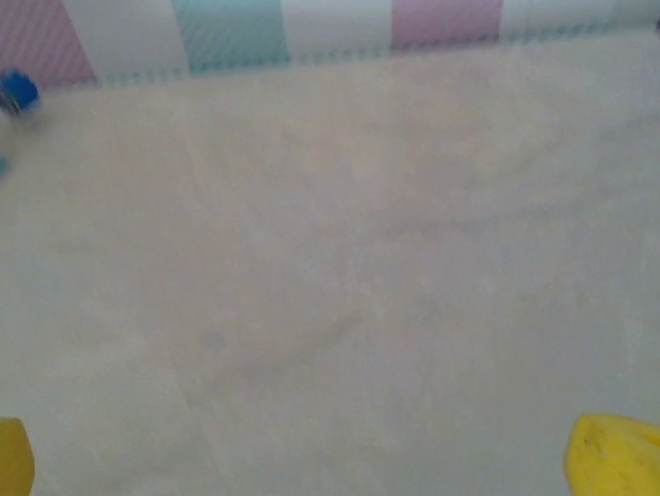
Input: Under 40 centimeters from the camera, the spot at (300, 467)? Format: JSON
Output: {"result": true}
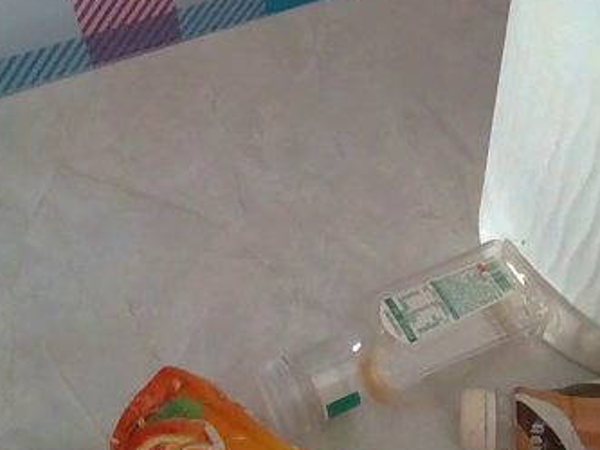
Input: Under 32 centimeters from the camera, the spot at (45, 180)? Format: JSON
Output: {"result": false}
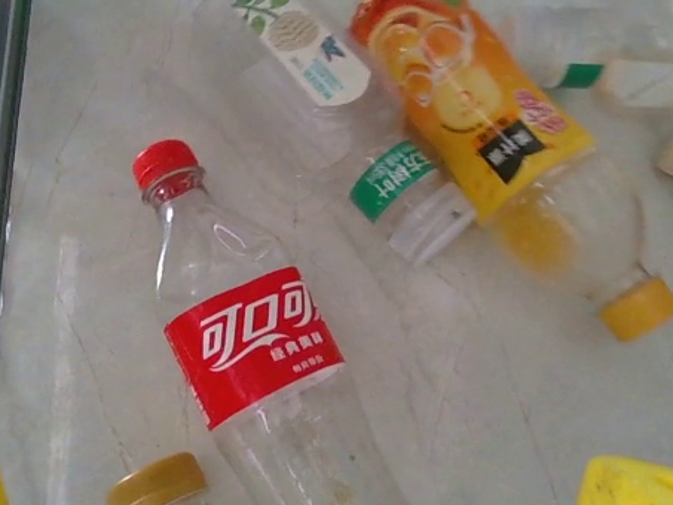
Input: Under 50 centimeters from the camera, the spot at (290, 345)? Format: JSON
Output: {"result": true}
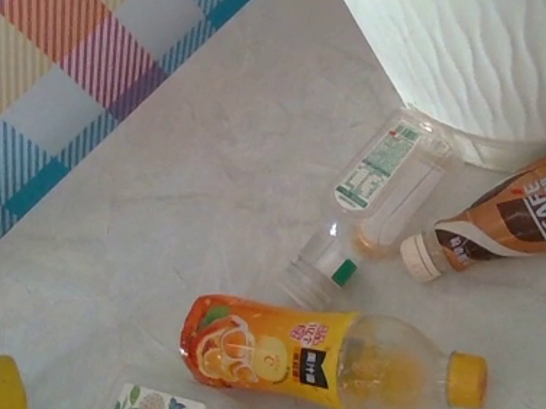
Input: Under 100 centimeters from the camera, the spot at (174, 12)? Format: JSON
Output: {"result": true}
